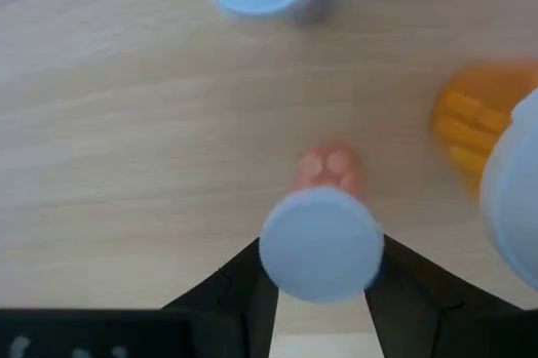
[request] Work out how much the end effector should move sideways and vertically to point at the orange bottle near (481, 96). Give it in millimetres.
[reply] 52 mm to the right, then 45 mm up
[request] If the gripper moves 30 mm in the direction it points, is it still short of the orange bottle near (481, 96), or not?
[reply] No
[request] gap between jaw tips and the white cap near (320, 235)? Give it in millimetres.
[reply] About 39 mm
